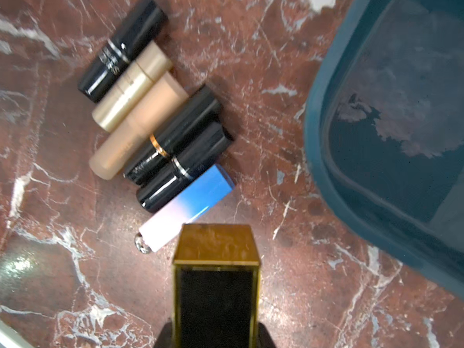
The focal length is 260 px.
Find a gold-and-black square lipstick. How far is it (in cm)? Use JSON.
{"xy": [216, 258], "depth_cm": 6.9}
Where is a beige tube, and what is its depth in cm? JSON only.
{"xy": [167, 95], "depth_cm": 17.1}
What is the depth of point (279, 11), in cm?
16.8
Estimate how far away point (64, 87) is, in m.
0.206
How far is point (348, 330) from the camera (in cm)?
17.8
